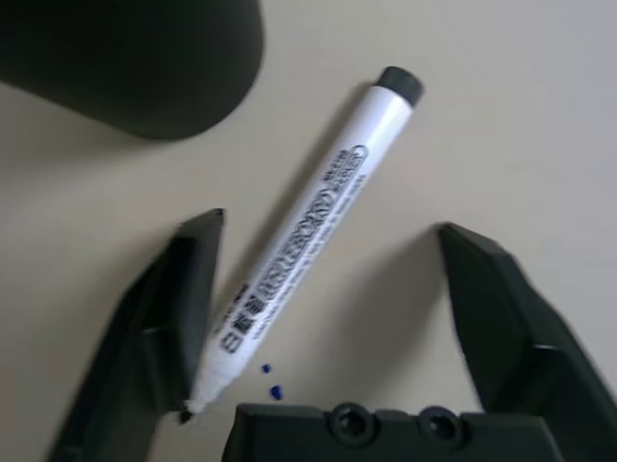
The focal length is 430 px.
> Can I get the width of the black-capped marker at (299, 228)?
about 14mm
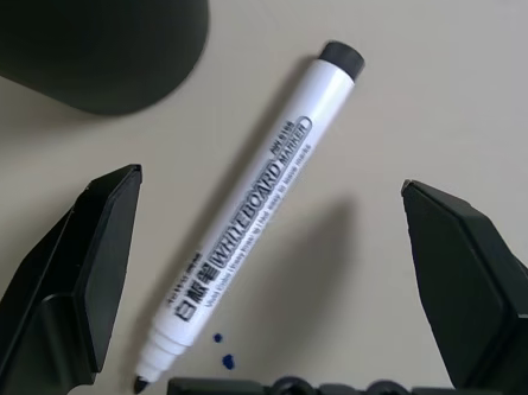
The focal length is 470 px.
> Can I get the width of the whiteboard marker at (253, 235)?
about 14mm
